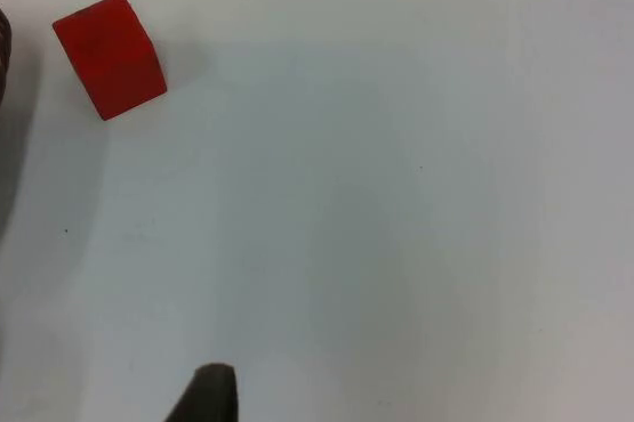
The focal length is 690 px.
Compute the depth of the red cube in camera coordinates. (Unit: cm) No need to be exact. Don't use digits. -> forty-three centimetres
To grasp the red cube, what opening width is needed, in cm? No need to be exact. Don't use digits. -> five centimetres
